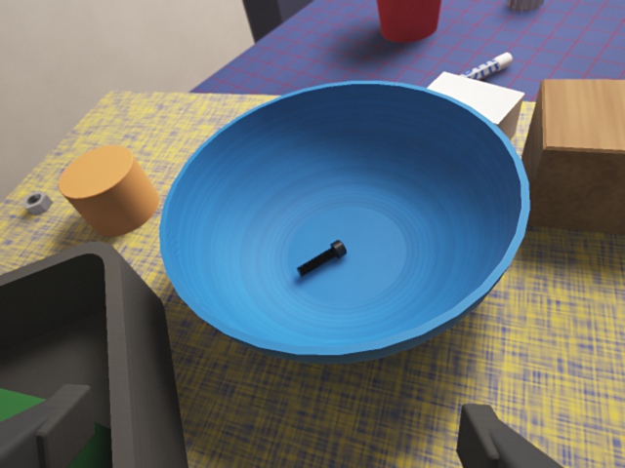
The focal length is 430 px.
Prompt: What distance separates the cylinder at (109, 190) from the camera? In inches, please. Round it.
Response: About 10 inches

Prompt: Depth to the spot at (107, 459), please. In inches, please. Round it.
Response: About 7 inches

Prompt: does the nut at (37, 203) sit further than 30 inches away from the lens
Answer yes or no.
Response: No

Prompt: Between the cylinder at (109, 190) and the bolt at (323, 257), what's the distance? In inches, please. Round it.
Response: About 5 inches

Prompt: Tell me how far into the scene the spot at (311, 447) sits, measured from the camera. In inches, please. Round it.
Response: About 7 inches

